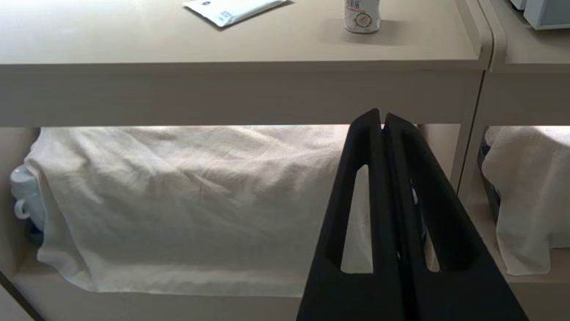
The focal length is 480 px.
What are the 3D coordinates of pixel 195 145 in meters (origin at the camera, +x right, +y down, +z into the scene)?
(-0.166, -0.030, 0.924)

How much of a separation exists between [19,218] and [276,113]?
1.924ft

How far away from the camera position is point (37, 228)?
1.005 m

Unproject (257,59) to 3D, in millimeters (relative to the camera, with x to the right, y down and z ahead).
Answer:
(-31, -119, 563)

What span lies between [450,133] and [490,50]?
0.167 meters

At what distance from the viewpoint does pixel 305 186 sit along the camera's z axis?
0.856 metres

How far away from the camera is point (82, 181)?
92.8cm

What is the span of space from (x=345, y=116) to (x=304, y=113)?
0.170 feet

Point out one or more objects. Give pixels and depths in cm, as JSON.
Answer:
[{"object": "cup", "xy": [362, 0], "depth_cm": 55.6}]

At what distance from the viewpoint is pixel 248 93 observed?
1.938 feet

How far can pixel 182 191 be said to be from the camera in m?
0.904

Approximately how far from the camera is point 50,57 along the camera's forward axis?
60.0 cm

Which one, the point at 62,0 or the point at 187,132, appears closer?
the point at 62,0

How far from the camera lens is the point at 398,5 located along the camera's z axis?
2.086 feet

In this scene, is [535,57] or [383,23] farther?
[383,23]

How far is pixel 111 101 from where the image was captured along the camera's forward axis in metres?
0.620

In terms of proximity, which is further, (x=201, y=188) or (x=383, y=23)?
(x=201, y=188)

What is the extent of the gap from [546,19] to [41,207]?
90.0 cm
